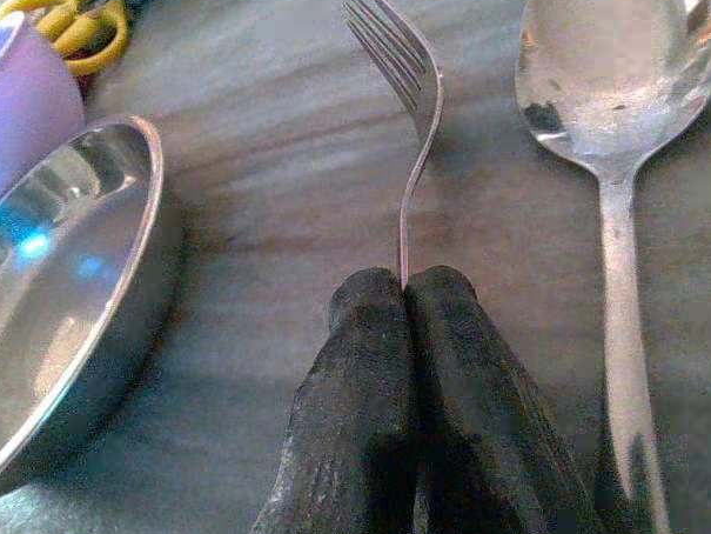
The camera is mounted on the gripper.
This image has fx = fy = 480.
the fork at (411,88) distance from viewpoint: 5.7in.
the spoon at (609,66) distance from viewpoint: 4.5in.
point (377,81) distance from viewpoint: 6.3in.
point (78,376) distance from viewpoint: 4.8in.
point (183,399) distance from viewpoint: 5.4in.
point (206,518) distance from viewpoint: 4.5in.
